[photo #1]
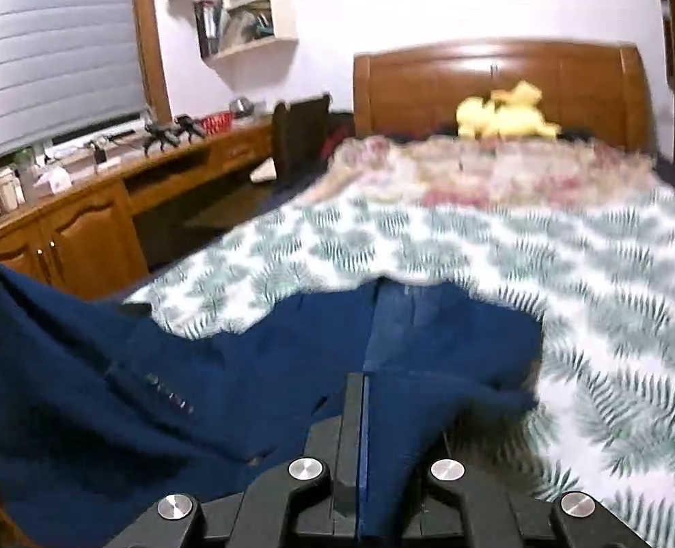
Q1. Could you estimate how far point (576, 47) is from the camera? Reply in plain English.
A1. Point (576, 47) sits about 151 cm away.

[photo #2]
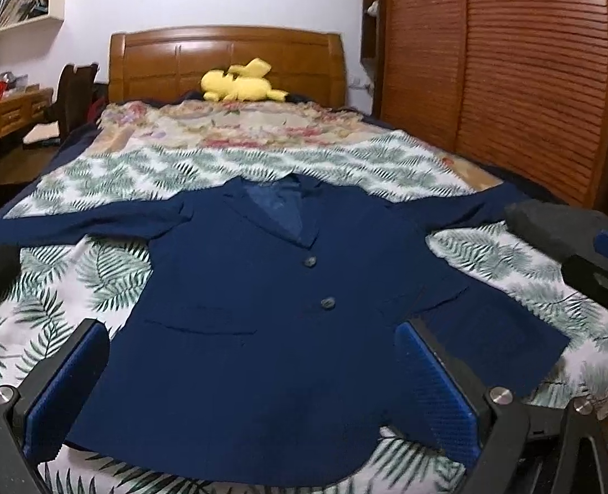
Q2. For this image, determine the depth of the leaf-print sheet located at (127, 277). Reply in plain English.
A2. About 43 cm.

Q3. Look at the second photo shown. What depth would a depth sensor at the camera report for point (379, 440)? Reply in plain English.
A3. Roughly 25 cm from the viewpoint.

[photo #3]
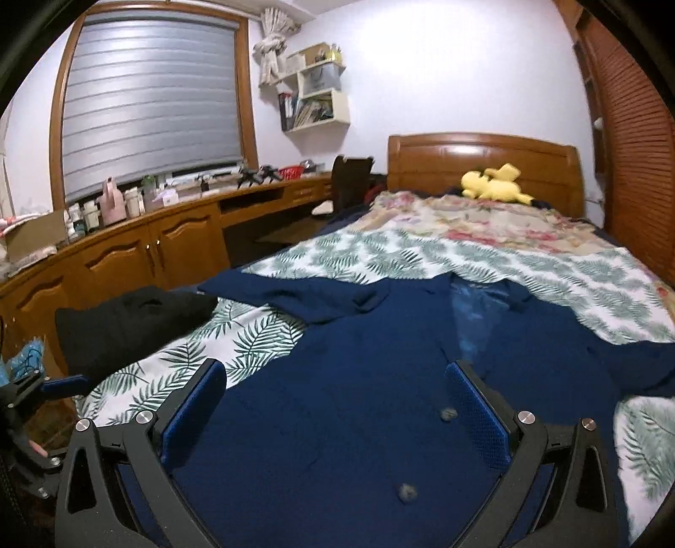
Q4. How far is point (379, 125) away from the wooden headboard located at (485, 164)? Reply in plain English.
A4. Close to 83 cm.

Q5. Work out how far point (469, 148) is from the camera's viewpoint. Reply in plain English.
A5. Roughly 137 cm.

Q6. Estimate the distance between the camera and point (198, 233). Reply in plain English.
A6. It's about 112 cm away.

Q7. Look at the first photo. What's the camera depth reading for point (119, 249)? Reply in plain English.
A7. 139 cm, roughly.

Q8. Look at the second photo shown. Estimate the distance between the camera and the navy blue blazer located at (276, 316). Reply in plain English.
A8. Looks like 38 cm.

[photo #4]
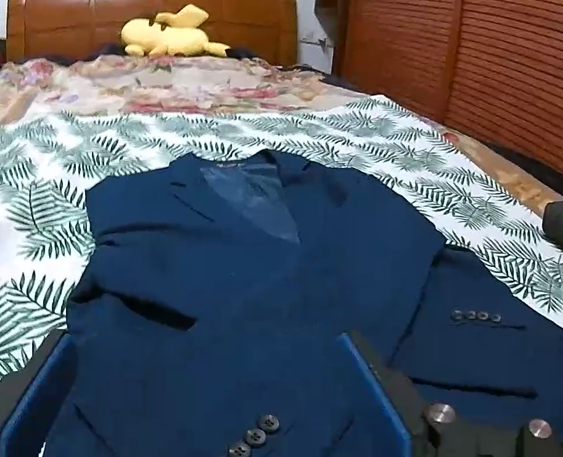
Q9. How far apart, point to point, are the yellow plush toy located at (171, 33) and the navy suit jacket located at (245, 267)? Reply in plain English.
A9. It's about 141 cm.

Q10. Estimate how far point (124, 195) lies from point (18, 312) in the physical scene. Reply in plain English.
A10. About 22 cm, straight-line.

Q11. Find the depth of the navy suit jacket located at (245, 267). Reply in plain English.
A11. The navy suit jacket located at (245, 267) sits about 36 cm away.

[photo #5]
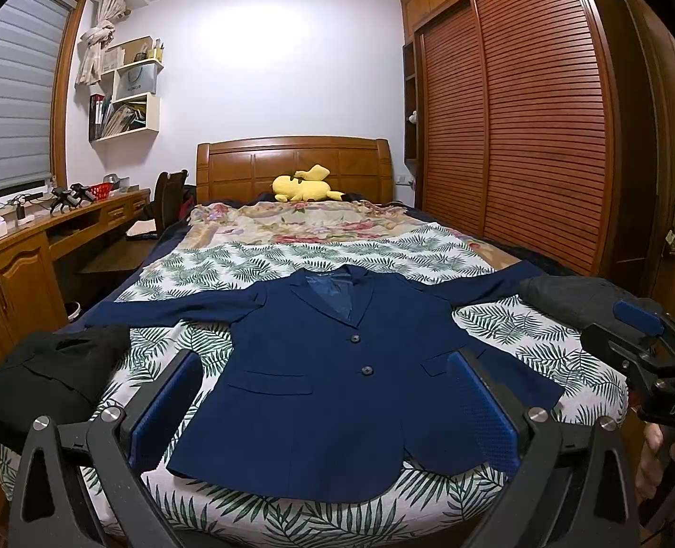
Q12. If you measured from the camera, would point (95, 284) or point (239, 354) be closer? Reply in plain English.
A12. That's point (239, 354).

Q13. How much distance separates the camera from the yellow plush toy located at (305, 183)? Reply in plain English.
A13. Depth: 183 cm.

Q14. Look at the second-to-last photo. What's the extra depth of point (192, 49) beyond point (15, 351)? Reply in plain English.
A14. Point (192, 49) is farther by 121 cm.

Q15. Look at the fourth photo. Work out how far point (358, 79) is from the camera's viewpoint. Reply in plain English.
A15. 157 cm.

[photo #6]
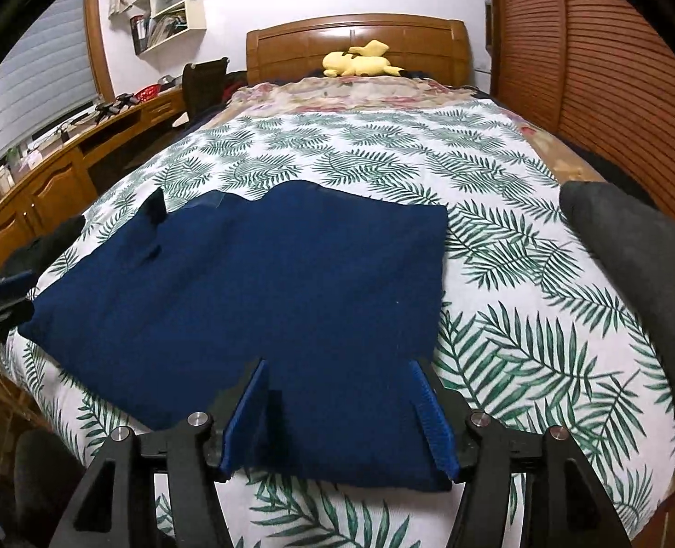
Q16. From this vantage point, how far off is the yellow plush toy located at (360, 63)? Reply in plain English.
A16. It's roughly 131 cm from the lens.

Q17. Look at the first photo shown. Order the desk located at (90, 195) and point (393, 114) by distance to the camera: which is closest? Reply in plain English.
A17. Pretty sure it's the desk located at (90, 195).

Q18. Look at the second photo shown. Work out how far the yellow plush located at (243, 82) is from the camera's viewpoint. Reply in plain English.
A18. Depth: 164 cm.

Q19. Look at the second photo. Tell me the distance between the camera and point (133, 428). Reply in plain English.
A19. Estimated at 22 cm.

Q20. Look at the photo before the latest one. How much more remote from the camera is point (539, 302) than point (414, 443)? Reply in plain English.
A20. It's 29 cm farther away.

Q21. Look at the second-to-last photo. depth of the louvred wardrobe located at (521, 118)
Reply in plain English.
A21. The louvred wardrobe located at (521, 118) sits about 88 cm away.

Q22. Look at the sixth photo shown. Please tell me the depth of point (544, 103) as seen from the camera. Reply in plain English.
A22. I'd say 68 cm.

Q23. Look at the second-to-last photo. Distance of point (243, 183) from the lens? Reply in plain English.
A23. Point (243, 183) sits about 186 cm away.

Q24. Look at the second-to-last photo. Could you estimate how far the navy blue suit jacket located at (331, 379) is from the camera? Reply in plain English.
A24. The depth is 42 cm.

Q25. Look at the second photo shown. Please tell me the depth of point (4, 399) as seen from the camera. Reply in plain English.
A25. It's roughly 5 cm from the lens.

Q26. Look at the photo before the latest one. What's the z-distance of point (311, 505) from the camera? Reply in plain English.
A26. Around 23 cm.

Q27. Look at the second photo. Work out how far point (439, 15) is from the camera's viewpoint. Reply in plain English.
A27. Somewhere near 113 cm.

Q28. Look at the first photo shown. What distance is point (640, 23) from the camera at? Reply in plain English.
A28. I'd estimate 132 cm.

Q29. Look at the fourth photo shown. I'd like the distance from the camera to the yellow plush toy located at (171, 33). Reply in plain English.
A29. 141 cm from the camera.

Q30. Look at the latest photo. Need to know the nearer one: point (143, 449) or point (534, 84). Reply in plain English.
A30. That would be point (143, 449).

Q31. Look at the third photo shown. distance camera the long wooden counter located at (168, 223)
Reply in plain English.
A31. The depth is 99 cm.

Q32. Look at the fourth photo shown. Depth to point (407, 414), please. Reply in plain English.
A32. 8 cm from the camera.

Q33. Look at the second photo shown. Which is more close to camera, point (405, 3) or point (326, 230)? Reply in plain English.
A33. point (326, 230)

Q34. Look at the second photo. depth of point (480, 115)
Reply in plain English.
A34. 106 cm from the camera.

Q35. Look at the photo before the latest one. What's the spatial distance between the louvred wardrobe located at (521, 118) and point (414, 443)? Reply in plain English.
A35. The distance is about 120 cm.

